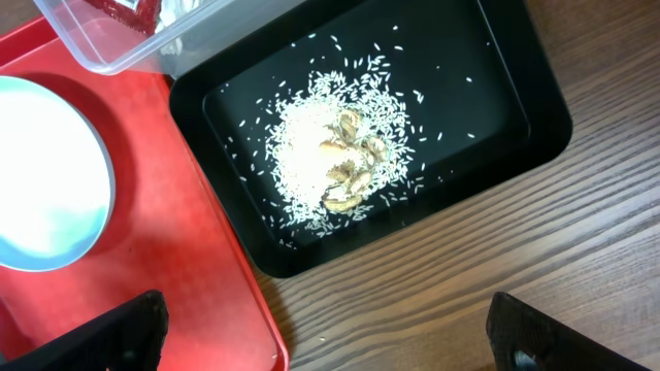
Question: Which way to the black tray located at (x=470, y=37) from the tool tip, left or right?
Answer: right

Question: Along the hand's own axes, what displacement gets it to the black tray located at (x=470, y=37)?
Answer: 11.5 cm right, 6.8 cm up, 22.3 cm forward

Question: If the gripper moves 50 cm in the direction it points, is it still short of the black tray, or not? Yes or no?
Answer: no

